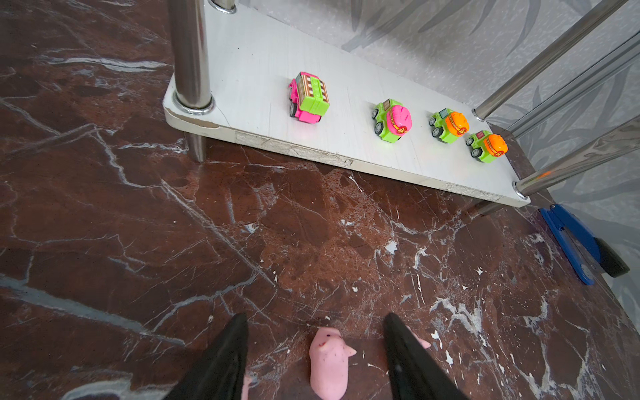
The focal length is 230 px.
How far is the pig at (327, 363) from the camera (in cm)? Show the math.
Real span ≈ 3.0 cm
Edge pixels: (310, 359), (348, 369)
Span in pixels = √((348 - 310)² + (369 - 359)²) = 39 px
Distance = focal length × real span / span in pixels = 230 × 3.0 / 39 = 17.7 cm
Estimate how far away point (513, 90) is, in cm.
38.2
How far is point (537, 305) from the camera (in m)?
0.349
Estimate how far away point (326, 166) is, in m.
0.304
